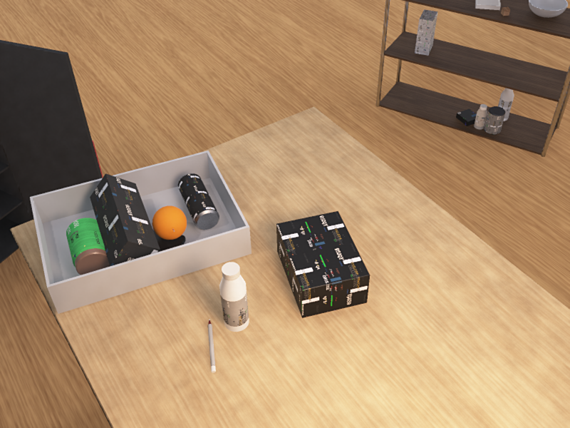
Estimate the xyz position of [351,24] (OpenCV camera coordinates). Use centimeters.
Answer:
(38.8, -110.2, 377.4)

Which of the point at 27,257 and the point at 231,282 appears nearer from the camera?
the point at 231,282

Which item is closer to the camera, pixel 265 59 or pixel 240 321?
pixel 240 321

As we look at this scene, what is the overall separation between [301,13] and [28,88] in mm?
2217

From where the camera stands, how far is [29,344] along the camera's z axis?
7.128ft

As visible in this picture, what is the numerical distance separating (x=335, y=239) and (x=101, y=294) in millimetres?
447

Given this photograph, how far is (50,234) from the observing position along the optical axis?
4.395ft

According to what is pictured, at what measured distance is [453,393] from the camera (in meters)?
1.06

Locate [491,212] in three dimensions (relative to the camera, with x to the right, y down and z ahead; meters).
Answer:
(0.832, -0.007, 2.603)

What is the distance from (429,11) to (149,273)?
215.6cm

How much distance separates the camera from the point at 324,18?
3838 mm

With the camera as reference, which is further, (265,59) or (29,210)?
(265,59)

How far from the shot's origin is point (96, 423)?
1.96 meters

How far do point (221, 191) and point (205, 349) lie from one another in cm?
37.6

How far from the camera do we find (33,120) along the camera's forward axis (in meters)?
2.12

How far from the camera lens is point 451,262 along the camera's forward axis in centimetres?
126.8

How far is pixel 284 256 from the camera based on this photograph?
1.23m
